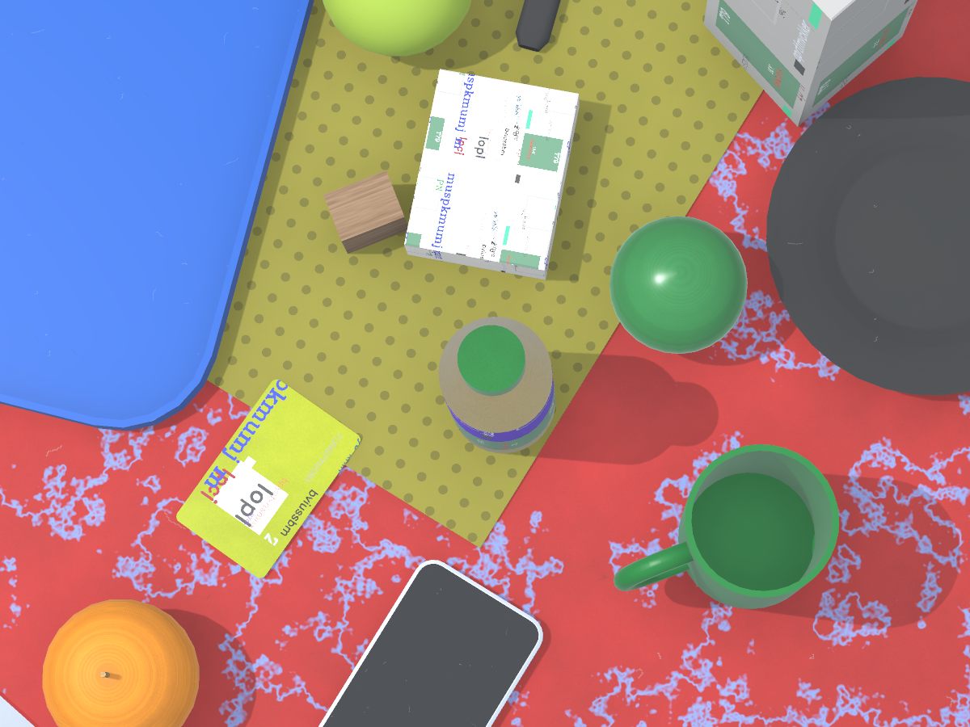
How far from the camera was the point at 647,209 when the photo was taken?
4.157 feet

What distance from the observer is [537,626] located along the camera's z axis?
1232 millimetres

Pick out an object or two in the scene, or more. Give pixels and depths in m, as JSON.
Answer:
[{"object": "box", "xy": [492, 174], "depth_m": 1.245}, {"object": "bottle", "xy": [498, 384], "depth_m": 1.115}]

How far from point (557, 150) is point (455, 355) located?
0.496 ft

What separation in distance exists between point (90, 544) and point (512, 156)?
284mm

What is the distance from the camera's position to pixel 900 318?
4.103 feet

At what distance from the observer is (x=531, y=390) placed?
45.04 inches

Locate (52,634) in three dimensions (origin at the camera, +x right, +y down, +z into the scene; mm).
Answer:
(-213, 134, 1250)

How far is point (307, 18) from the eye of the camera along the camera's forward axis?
1.28 m

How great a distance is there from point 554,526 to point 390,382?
108 mm

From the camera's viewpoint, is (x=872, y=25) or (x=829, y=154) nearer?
(x=872, y=25)

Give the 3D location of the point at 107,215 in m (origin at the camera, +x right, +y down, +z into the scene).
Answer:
(-0.190, -0.075, 1.276)

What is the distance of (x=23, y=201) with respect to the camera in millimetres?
1279

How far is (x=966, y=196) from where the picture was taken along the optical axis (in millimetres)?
1258

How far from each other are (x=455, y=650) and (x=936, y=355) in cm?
27.6

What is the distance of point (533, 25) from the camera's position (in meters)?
1.27

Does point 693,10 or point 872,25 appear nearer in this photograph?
point 872,25
